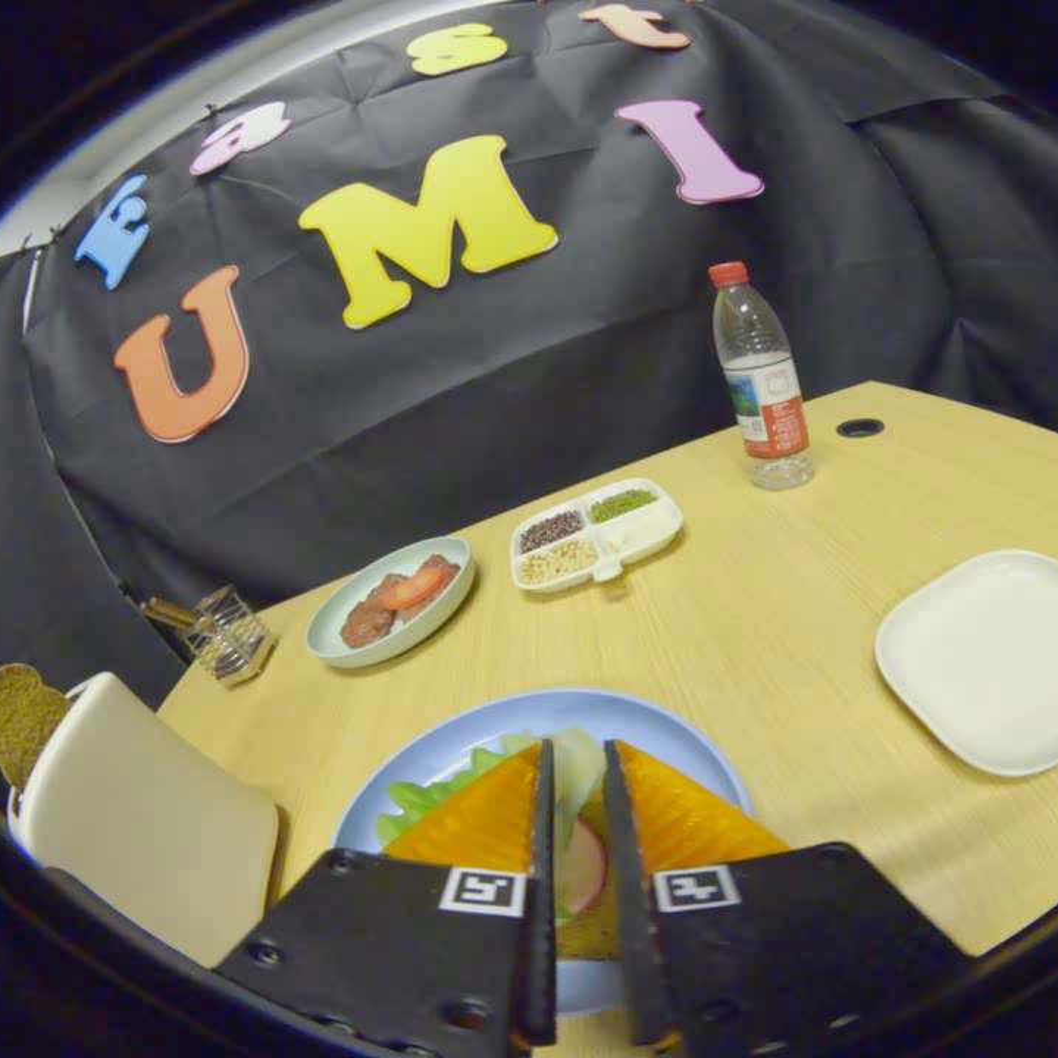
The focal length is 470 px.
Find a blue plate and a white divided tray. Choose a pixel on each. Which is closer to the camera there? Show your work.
Blue plate: pixel (548, 710), depth ≈ 23.2 cm
White divided tray: pixel (626, 538), depth ≈ 41.4 cm
Compare the depths: 23.2 < 41.4
Answer: blue plate
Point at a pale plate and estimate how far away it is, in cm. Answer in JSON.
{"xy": [972, 656], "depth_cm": 16.4}
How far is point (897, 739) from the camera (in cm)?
15.9
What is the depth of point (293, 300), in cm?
54.6
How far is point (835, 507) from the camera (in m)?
0.365
